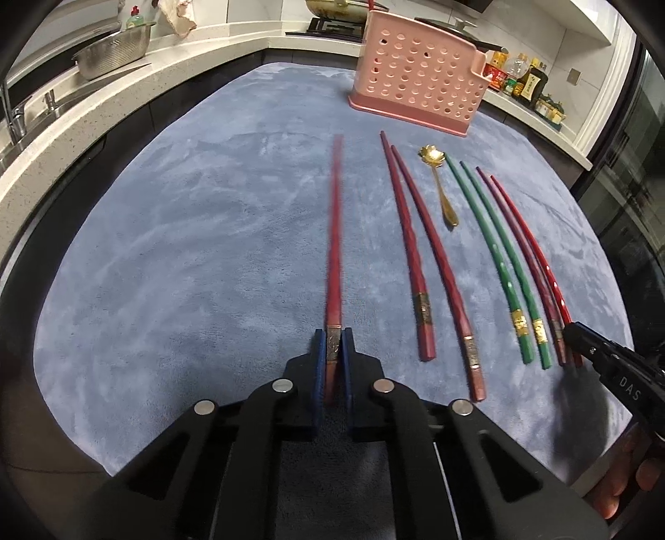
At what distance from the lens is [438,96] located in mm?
265

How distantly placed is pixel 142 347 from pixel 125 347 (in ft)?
0.043

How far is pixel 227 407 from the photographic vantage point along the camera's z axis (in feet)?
0.237

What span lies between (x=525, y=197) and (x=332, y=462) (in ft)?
1.161

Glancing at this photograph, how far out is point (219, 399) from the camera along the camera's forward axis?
0.102 meters

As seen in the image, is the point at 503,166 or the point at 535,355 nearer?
the point at 535,355

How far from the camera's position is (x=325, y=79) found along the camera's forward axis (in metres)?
0.367

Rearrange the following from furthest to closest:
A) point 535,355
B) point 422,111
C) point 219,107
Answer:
point 422,111, point 219,107, point 535,355

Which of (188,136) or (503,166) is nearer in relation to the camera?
(188,136)

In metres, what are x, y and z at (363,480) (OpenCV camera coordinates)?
(0.014, 0.100, 0.090)

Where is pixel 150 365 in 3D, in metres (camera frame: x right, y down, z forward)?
(-0.096, 0.050, 0.102)

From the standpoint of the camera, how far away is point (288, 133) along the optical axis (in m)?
0.232

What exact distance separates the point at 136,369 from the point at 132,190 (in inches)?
6.11

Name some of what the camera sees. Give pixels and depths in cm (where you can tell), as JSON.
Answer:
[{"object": "dark red chopstick", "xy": [334, 232], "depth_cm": 16.6}, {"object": "white counter", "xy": [104, 108]}, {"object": "gold spoon", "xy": [440, 182], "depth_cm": 22.2}, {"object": "steel colander", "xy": [112, 54]}, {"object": "pink perforated utensil holder", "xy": [415, 74], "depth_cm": 24.2}, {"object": "blue-grey cloth", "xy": [187, 232], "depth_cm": 14.9}]

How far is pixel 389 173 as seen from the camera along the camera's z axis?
0.214 m

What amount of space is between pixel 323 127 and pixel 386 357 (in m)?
0.237

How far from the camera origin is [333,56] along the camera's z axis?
55.2 centimetres

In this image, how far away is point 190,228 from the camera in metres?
0.151
